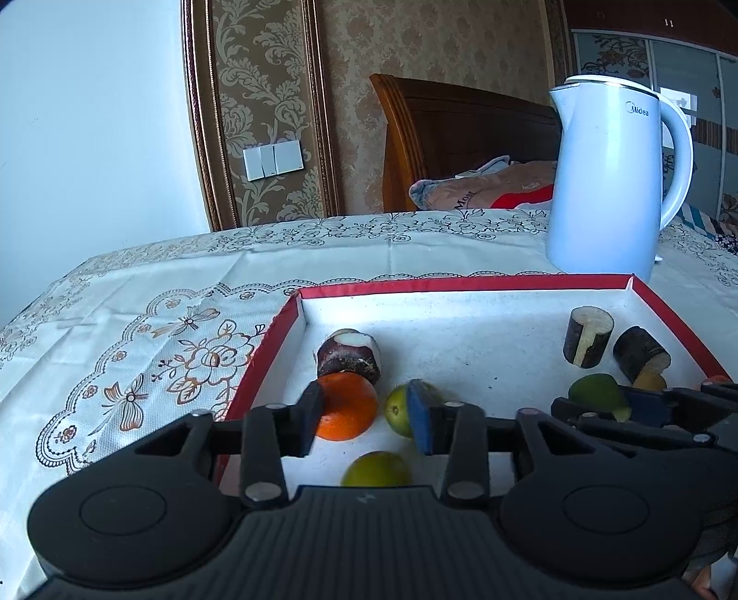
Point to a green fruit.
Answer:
(399, 408)

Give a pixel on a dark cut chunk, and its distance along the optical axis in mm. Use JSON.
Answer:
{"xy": [348, 353], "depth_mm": 204}

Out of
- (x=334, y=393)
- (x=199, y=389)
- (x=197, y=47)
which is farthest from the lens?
(x=197, y=47)

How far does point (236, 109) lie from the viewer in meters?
0.758

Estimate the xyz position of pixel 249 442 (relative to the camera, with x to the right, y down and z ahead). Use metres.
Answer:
(-0.029, 0.034, 0.078)

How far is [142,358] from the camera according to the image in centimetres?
27.5

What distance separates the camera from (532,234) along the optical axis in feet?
1.504

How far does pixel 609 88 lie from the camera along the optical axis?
0.761 ft

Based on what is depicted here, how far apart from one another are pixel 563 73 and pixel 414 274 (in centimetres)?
295.0

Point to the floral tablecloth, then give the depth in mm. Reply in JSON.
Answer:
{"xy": [138, 323], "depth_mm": 331}

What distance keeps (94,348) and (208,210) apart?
0.606m

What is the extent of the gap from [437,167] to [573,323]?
1115mm

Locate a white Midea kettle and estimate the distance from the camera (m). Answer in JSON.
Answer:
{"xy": [609, 180], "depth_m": 0.279}

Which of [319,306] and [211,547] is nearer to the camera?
[211,547]

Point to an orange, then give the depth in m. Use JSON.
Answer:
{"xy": [346, 406], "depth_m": 0.171}

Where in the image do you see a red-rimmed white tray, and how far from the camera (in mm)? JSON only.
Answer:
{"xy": [272, 341], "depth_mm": 235}

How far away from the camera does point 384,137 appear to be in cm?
116.8

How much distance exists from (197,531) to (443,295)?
25.6 centimetres

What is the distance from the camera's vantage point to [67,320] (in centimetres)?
35.6

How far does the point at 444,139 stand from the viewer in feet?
3.928

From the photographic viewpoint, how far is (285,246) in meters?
0.490

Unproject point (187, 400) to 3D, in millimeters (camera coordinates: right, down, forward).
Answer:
(-132, 70, 225)

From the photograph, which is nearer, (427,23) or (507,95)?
(427,23)
